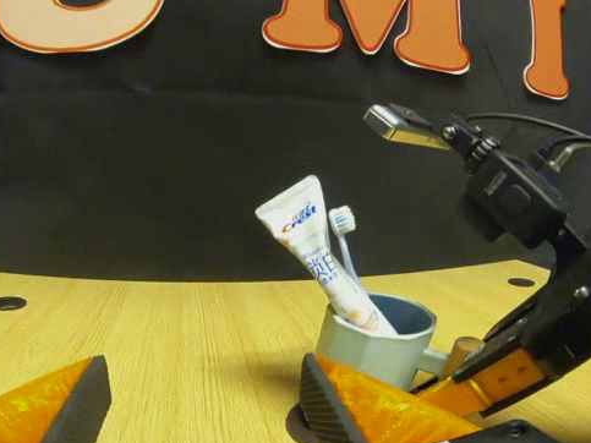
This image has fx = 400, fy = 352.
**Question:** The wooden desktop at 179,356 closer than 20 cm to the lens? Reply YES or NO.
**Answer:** NO

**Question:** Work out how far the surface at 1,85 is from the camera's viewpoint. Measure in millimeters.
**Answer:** 400 mm

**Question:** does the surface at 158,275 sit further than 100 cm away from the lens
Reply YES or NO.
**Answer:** NO

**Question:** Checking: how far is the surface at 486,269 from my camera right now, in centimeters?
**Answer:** 76.6 cm

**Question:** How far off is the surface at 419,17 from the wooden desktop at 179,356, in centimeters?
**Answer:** 65.4 cm

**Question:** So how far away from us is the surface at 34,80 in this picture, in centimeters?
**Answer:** 41.5 cm

